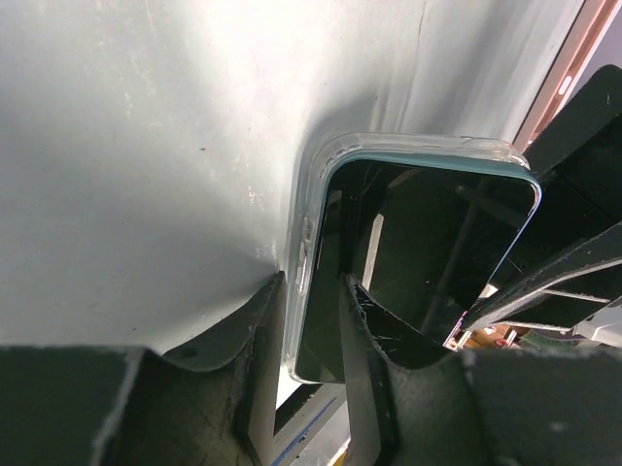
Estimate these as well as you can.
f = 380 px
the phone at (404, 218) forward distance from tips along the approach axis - 1.1 centimetres
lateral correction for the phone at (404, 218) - Right
